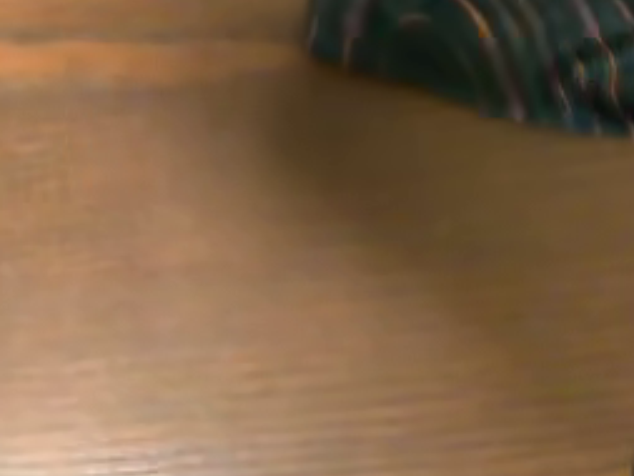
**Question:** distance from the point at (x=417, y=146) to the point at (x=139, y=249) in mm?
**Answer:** approximately 99 millimeters

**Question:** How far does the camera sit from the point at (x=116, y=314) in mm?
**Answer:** approximately 261 millimeters

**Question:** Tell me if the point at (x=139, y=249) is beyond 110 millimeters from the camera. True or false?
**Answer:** true

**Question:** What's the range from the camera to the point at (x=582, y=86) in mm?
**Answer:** approximately 279 millimeters

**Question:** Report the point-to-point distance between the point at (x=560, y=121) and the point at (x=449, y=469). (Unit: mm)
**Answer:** approximately 119 millimeters

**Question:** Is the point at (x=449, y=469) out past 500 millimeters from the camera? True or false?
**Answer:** false

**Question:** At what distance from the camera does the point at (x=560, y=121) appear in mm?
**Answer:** approximately 280 millimeters

